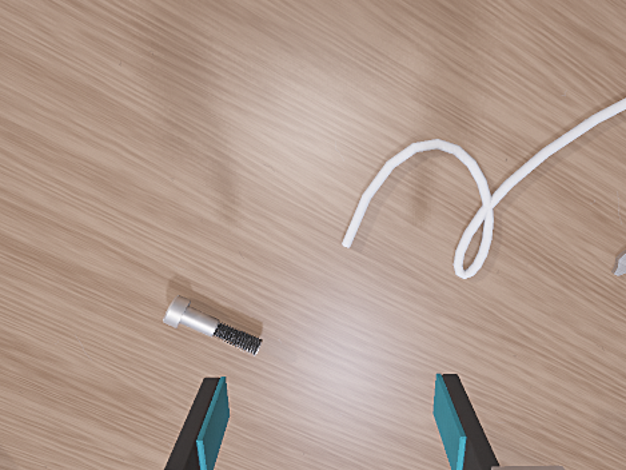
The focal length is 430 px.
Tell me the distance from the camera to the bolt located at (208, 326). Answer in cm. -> around 17.5 centimetres
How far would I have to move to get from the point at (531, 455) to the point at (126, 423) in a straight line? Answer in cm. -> around 19.7 centimetres
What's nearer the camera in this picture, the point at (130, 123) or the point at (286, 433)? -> the point at (130, 123)
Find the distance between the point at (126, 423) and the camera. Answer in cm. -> around 20.5 centimetres
